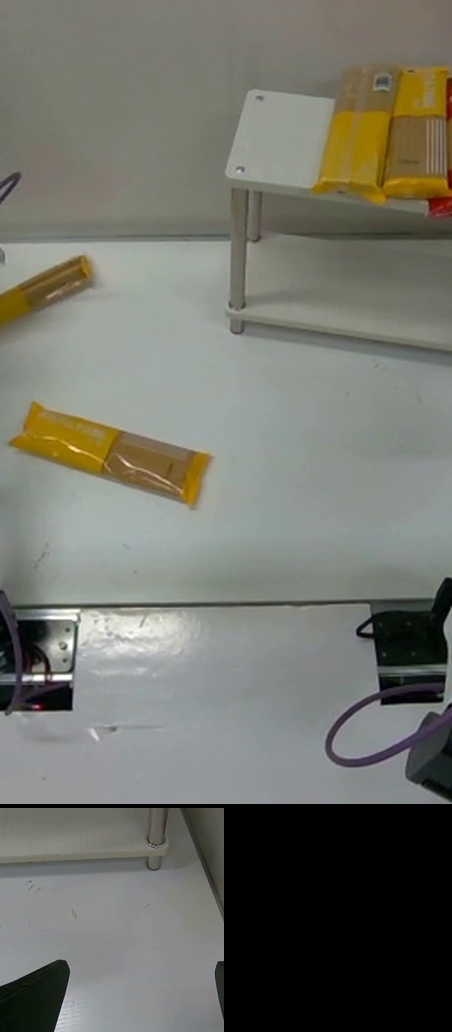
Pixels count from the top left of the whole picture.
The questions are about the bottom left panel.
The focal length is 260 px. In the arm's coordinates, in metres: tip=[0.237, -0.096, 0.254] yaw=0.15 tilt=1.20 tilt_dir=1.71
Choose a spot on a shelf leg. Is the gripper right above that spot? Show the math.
Shelf leg: at (158, 816)
Spot straight below the gripper: (143, 999)
Gap right in the picture: about 0.017 m
Gap up in the picture: about 0.213 m
Picture right, in the arm's axes = (cos(yaw), sin(yaw)) = (cos(0.15), sin(0.15)) = (0.989, 0.149)
Picture up, in the arm's axes = (-sin(yaw), cos(yaw)) = (-0.149, 0.989)
Move = gap right * picture right + gap up * picture up = 0.017 * (0.989, 0.149) + 0.213 * (-0.149, 0.989) = (-0.015, 0.213) m
New position = tip + move = (0.237, -0.096) + (-0.015, 0.213) = (0.222, 0.117) m
Length of the move = sqrt((-0.015)^2 + 0.213^2) = 0.214 m
Lined up (within 0.02 m)? 0.214 >= 0.02, so no
